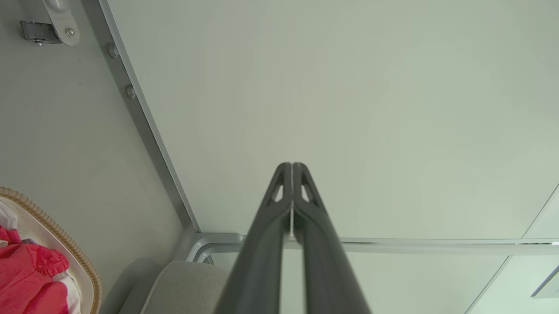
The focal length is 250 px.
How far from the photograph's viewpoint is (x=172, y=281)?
2.031 ft

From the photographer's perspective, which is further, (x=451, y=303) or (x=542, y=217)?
(x=451, y=303)

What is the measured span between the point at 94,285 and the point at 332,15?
650 millimetres

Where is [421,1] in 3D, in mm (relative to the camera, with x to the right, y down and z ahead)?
(259, -283, 426)

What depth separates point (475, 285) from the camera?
89.0cm

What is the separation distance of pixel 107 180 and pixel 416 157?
785mm

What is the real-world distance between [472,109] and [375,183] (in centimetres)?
28.9

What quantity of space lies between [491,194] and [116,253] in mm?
1018

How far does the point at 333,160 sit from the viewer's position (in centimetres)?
67.2

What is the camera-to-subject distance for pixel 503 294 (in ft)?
3.001

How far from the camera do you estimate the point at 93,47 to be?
1.883ft

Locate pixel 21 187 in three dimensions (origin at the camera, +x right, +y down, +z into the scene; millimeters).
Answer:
(-459, 55, 425)

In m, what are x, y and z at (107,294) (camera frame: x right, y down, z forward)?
(-0.429, 0.346, 0.605)

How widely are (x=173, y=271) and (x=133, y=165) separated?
31.6 cm

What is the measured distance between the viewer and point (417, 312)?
3.482 feet

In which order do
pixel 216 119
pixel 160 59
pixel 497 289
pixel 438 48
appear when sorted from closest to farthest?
pixel 438 48 → pixel 160 59 → pixel 216 119 → pixel 497 289

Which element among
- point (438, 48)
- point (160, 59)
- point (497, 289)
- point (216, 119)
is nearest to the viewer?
point (438, 48)

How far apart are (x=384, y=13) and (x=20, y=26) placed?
2.153 ft

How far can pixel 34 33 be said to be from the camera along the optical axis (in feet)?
1.308

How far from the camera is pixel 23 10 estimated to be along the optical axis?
41.6 cm

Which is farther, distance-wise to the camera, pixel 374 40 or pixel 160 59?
pixel 160 59

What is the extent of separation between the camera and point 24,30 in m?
0.385

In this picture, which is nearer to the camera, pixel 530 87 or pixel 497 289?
pixel 530 87
